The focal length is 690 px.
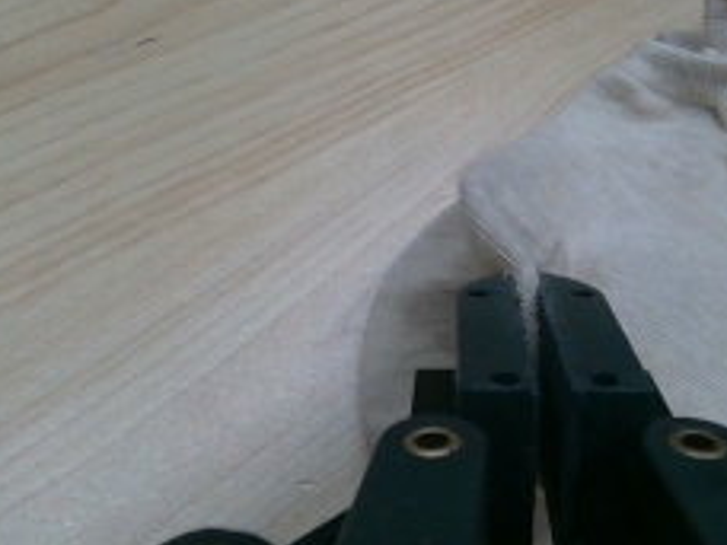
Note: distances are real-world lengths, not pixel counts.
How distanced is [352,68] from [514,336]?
0.126 metres

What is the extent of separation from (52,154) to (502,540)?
0.146 m

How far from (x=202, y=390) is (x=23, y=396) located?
0.109 feet

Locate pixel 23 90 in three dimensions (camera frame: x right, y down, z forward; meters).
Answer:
(-0.085, -0.046, 0.189)

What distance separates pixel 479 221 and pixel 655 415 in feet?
0.221

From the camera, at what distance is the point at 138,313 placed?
0.496 ft

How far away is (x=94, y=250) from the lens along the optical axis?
6.33 inches

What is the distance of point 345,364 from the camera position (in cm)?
14.2

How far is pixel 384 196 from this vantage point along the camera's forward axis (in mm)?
170

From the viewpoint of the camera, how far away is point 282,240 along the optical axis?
16.2 cm

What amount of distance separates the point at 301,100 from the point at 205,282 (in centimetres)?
6.0

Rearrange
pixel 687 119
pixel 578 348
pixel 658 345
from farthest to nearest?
1. pixel 687 119
2. pixel 658 345
3. pixel 578 348

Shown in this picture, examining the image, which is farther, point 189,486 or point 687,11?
point 687,11

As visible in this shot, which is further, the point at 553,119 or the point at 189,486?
the point at 553,119

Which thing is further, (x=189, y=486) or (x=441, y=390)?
(x=189, y=486)

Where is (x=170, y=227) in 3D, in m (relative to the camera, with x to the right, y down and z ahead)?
(-0.043, -0.010, 0.164)

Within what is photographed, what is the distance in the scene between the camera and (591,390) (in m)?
0.074

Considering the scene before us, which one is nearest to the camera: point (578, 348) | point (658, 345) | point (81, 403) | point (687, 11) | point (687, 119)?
point (578, 348)

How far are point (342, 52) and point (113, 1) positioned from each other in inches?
2.69

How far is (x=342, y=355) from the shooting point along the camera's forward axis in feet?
0.473

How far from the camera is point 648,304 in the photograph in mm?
123

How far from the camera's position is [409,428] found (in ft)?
0.244

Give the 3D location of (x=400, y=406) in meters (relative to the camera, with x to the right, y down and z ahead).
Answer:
(0.007, 0.025, 0.129)
